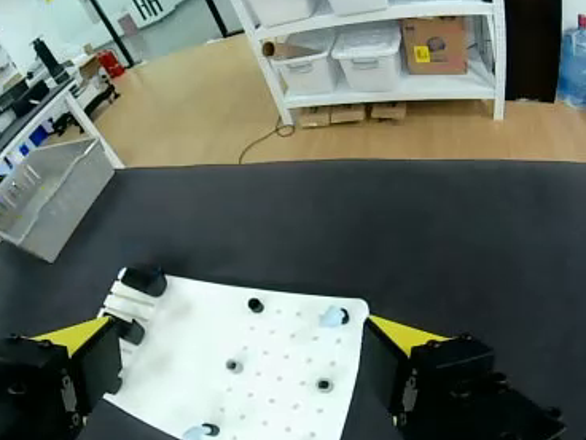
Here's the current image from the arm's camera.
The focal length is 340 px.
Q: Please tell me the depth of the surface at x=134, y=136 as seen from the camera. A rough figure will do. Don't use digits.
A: Two thousand four hundred twenty-two millimetres.
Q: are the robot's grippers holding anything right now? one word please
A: no
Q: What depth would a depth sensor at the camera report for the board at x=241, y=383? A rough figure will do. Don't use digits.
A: Two hundred fifty-nine millimetres.
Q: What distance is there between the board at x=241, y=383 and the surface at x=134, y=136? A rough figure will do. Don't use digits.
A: Two thousand six hundred nine millimetres.
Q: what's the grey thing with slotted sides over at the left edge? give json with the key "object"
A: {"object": "plastic crate"}
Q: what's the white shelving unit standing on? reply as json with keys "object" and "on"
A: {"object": "white shelving unit", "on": "floor"}
